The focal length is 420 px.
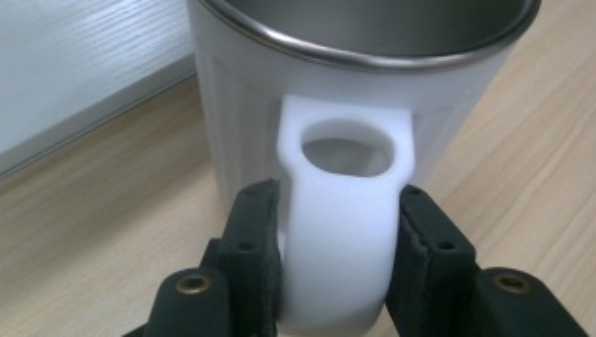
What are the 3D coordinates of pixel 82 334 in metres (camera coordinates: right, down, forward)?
(-0.074, 0.057, 0.141)

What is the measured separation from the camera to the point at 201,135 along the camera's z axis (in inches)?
7.68

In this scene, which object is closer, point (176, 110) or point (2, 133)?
point (2, 133)

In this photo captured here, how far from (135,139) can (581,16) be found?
291mm

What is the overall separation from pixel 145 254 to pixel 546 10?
0.953 feet

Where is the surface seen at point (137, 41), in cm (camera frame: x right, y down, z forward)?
(-7.7, -6.1, 20.4)

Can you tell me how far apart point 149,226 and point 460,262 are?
128 mm

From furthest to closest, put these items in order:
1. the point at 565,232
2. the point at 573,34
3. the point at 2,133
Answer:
1. the point at 573,34
2. the point at 565,232
3. the point at 2,133

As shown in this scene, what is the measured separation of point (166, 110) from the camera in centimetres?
20.1

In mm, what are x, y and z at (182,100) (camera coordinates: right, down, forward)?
(-56, -33, 206)

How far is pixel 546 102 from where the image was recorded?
0.23 m

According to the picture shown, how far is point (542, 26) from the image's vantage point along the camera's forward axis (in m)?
0.28

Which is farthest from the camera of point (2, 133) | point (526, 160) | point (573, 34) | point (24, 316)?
point (573, 34)

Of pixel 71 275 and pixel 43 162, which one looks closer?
pixel 71 275

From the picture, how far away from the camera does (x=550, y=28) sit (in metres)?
0.28

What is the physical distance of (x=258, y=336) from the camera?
0.243 ft

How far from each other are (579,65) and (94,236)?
0.28 m

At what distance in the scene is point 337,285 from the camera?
0.08 meters

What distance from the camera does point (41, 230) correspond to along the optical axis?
0.16m

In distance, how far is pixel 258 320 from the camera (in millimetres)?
73

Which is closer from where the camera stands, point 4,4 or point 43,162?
point 43,162

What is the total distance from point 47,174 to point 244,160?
4.15 inches
